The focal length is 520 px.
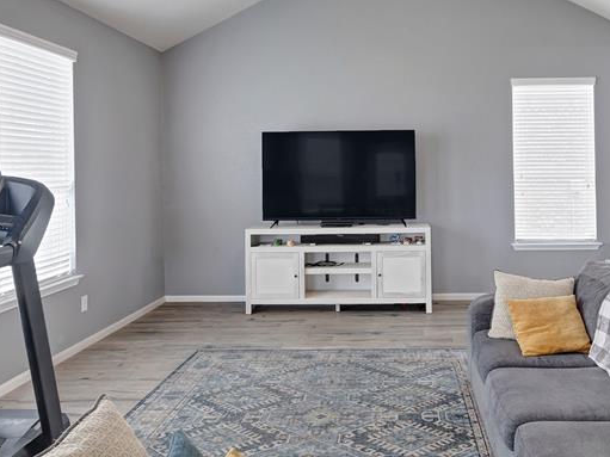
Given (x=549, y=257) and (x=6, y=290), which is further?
(x=549, y=257)

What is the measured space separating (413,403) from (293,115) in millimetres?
3299

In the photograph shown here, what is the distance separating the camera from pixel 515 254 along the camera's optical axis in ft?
17.0

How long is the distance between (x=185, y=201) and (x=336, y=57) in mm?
2186

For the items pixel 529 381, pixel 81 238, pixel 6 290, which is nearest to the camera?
pixel 529 381

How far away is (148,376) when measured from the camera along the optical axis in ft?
12.6

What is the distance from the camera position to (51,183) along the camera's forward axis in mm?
4113

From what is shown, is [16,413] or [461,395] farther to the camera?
[461,395]

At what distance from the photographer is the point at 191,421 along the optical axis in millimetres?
3105

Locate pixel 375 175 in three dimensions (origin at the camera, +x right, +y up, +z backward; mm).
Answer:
(729, 541, -5187)

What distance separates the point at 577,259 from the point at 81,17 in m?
5.06

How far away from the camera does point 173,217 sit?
5.81 m

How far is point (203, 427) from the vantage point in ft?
9.93

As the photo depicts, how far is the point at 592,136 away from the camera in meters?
4.94

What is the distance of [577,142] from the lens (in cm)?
499

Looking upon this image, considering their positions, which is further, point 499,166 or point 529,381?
point 499,166

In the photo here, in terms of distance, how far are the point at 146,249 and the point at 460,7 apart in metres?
4.01

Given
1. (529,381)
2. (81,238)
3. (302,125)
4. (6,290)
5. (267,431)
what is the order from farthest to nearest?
(302,125), (81,238), (6,290), (267,431), (529,381)

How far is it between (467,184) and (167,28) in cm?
333

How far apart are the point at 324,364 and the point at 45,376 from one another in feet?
6.10

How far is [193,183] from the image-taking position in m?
5.71

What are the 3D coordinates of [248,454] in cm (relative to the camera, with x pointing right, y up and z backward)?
(-25, -107, -272)

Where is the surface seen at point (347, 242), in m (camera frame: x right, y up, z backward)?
(0.46, -0.12, -5.25)
